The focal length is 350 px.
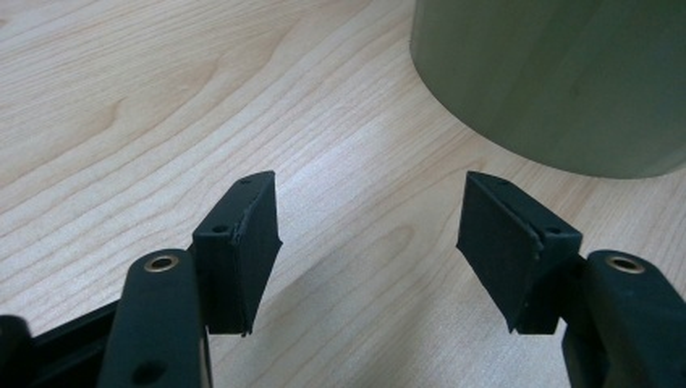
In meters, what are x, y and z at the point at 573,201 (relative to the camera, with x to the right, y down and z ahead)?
(0.096, 0.003, 0.146)

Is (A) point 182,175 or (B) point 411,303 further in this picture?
(A) point 182,175

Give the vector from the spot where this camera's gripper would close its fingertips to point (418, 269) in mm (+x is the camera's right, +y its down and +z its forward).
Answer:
(17, 19, 10)

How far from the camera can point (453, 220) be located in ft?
0.45

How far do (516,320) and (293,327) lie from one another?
64mm

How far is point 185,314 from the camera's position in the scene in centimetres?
5.5

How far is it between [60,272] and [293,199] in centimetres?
8.0

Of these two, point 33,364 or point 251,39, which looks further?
point 251,39

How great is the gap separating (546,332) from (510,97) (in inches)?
3.86

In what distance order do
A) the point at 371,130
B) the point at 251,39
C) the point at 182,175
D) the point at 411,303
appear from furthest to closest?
the point at 251,39 > the point at 371,130 > the point at 182,175 > the point at 411,303

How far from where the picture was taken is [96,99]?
158 mm

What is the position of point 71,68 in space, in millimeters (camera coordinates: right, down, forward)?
(-131, -61, 168)

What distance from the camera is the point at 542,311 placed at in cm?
7.5

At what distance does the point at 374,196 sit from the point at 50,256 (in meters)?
0.11

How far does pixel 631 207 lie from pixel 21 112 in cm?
26.3

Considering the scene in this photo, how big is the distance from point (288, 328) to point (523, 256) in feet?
0.23

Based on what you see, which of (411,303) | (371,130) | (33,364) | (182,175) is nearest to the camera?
(33,364)

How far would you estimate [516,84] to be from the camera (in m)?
0.14

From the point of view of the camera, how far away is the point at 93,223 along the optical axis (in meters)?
0.12

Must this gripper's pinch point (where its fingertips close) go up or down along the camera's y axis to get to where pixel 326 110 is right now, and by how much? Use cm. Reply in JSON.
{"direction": "up", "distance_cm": 4.7}

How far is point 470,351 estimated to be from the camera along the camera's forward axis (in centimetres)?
10.9

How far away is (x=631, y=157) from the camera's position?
143 millimetres

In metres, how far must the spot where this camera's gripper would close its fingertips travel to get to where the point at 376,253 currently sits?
0.02

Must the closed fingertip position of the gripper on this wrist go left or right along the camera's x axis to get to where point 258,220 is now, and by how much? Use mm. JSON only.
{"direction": "left", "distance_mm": 30}

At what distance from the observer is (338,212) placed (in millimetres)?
134

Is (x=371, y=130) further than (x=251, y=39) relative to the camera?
No

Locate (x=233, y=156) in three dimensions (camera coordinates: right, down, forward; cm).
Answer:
(-4.5, -1.6, 14.5)
